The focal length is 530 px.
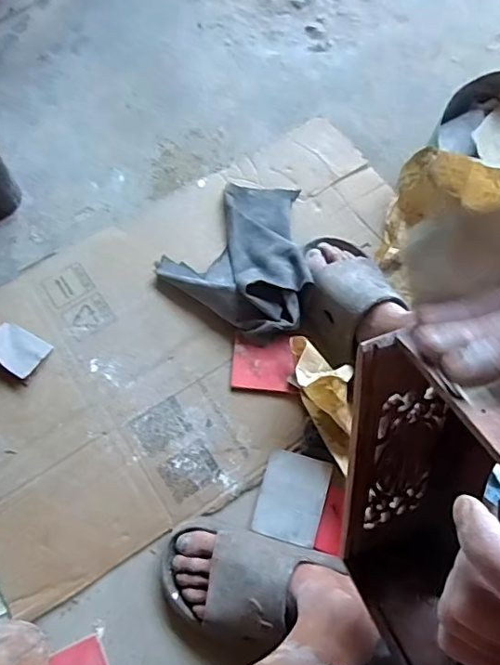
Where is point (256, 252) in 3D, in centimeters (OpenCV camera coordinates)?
(0.9, -10.6, 70.2)

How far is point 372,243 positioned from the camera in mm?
737

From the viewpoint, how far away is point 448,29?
880mm

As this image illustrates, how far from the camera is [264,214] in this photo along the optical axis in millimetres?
727

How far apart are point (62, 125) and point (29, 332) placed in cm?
34.8

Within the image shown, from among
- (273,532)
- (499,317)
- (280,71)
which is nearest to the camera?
(499,317)

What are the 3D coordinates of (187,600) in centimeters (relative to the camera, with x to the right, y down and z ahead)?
(-6.8, 29.0, 55.8)

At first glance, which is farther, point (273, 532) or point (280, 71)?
point (280, 71)

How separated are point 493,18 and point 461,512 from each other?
931 mm

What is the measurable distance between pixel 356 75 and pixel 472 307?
2.284 ft

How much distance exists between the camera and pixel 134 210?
2.455ft

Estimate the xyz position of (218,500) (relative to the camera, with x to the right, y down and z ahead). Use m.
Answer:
(-0.037, 0.199, 0.616)

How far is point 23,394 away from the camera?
2.073ft

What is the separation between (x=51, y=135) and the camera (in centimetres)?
79.3

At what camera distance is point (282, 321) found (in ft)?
2.16

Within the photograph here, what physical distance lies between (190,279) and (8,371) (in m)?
0.25

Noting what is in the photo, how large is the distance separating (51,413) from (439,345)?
0.50 m

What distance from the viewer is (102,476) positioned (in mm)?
614

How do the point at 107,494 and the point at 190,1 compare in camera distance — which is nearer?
the point at 107,494

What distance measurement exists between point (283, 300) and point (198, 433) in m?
0.20

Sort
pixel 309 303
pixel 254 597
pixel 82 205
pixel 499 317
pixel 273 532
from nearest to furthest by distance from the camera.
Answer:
pixel 499 317 < pixel 254 597 < pixel 273 532 < pixel 309 303 < pixel 82 205

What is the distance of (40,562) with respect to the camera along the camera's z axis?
58.6cm

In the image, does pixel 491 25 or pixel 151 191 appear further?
pixel 491 25
